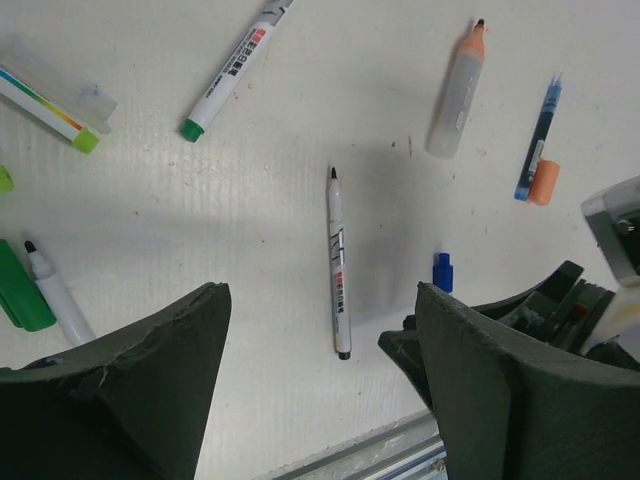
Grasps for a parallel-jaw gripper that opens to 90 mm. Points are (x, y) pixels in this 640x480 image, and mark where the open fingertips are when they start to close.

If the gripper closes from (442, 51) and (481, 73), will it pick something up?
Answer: Yes

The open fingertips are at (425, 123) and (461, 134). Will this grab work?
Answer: Yes

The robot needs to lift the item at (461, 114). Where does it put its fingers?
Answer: [[436, 75], [474, 99]]

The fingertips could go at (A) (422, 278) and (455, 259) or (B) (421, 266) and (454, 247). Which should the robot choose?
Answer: A

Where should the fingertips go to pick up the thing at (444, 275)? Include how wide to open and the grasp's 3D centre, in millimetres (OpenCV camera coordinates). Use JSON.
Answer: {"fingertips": [[420, 272], [458, 268]], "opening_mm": 49, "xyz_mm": [100, 22, 326]}

